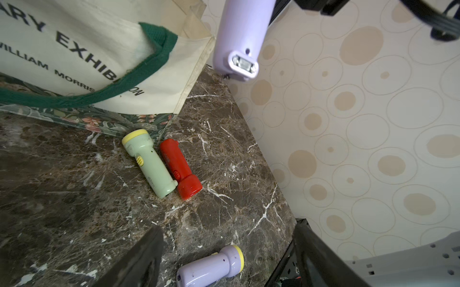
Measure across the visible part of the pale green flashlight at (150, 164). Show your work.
True size ≈ 12.0 cm
Edges: (131, 132), (168, 194)
Apparent size = sqrt((168 - 131)^2 + (194 - 132)^2) = 72 px
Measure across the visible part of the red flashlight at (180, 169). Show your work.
True size ≈ 12.0 cm
Edges: (164, 140), (193, 194)
Apparent size = sqrt((193 - 164)^2 + (194 - 140)^2) = 61 px
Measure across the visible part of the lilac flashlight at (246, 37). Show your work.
True size ≈ 3.4 cm
Edges: (218, 30), (263, 41)
Apparent size = sqrt((263 - 218)^2 + (41 - 30)^2) = 46 px
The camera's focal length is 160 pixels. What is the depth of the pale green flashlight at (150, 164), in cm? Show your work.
Distance = focal length * true size / apparent size = 160 * 12.0 / 72 = 26.7 cm
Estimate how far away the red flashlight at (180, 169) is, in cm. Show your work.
Distance = focal length * true size / apparent size = 160 * 12.0 / 61 = 31.5 cm
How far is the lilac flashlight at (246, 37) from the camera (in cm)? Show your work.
Distance = focal length * true size / apparent size = 160 * 3.4 / 46 = 11.8 cm
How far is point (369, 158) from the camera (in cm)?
51.0
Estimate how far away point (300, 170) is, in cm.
64.2
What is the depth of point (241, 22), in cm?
11.1
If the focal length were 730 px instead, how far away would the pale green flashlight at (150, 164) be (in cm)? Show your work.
Distance = focal length * true size / apparent size = 730 * 12.0 / 72 = 121.7 cm
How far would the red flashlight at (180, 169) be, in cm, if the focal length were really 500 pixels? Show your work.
Distance = focal length * true size / apparent size = 500 * 12.0 / 61 = 98.4 cm
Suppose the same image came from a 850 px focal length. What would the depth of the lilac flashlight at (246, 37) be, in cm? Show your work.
Distance = focal length * true size / apparent size = 850 * 3.4 / 46 = 62.8 cm
